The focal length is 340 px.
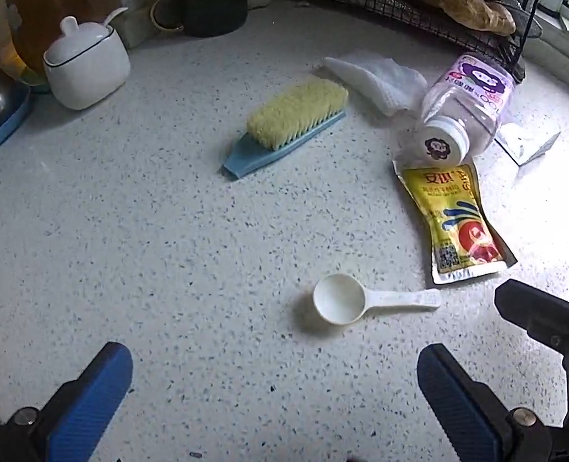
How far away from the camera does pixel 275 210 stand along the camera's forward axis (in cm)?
23.2

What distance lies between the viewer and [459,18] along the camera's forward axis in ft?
0.923

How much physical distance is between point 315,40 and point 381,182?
0.222 metres

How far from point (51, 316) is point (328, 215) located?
209mm

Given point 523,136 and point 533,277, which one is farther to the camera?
point 523,136

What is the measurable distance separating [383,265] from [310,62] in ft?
0.772

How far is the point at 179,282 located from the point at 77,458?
14.8 cm

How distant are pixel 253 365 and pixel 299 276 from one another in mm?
61

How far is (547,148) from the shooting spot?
0.268 metres

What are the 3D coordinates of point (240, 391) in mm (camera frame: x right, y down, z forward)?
(-24, 89, 172)

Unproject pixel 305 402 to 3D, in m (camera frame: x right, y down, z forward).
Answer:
(0.013, 0.094, 0.169)

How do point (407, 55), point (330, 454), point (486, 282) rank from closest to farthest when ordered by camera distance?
point (330, 454) → point (486, 282) → point (407, 55)

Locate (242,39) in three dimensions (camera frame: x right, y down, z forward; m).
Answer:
(-0.048, -0.231, 0.358)

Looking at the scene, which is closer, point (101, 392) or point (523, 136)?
point (101, 392)

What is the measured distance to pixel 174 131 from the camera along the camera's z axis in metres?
0.275

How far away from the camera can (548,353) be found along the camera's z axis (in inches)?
6.87

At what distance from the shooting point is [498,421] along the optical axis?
2.39 inches

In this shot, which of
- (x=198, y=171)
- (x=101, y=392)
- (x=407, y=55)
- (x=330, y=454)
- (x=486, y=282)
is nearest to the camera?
(x=101, y=392)

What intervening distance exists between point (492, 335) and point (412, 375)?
6.5 cm

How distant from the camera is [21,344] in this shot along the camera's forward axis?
178mm

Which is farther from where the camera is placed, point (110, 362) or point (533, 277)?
point (533, 277)

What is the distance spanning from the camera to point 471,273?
0.648 feet

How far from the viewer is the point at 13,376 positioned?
165 millimetres
